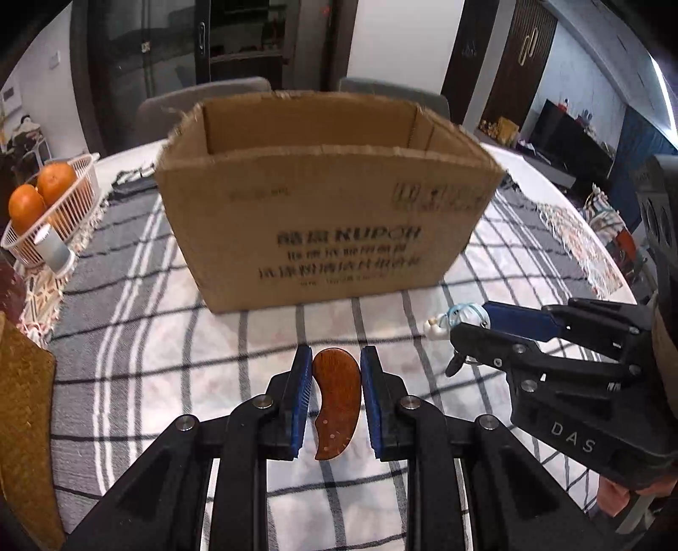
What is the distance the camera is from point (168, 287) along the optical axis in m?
0.231

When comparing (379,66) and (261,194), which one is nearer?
(261,194)

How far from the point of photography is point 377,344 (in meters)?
0.226

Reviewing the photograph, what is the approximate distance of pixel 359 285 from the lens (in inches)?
9.10

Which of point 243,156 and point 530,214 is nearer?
point 243,156

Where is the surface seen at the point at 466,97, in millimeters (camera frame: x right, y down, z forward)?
(1480, -2171, 2092)

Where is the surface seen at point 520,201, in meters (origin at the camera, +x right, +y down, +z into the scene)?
(0.398, -0.186, 0.437)

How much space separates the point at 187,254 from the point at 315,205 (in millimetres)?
90

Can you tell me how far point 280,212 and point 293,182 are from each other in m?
0.021

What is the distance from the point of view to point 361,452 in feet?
0.559

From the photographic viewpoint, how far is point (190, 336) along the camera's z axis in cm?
20.7

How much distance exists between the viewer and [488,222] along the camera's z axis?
1.200 ft

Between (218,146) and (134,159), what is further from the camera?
(134,159)

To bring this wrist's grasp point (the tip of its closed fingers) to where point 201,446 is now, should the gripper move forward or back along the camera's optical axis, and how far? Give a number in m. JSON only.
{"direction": "back", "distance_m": 0.068}

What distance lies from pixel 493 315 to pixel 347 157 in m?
0.130

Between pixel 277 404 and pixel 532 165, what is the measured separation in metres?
3.272

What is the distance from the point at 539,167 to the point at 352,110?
318.3 centimetres

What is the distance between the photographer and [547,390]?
69 millimetres

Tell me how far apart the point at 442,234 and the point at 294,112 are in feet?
0.598

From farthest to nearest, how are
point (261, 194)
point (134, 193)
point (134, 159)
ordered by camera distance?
point (134, 159)
point (134, 193)
point (261, 194)

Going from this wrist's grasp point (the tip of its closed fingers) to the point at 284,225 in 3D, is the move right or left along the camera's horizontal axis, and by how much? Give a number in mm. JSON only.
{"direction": "left", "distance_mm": 31}

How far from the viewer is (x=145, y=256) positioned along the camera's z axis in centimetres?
25.0

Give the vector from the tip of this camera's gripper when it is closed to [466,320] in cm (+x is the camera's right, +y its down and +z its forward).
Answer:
(7.7, -1.6, 0.9)

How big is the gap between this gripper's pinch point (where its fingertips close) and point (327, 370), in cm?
1.6

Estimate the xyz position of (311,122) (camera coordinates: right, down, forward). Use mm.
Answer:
(-25, -169, 226)

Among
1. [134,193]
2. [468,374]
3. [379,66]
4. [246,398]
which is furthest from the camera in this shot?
[379,66]

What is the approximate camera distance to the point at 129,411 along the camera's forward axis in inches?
6.09
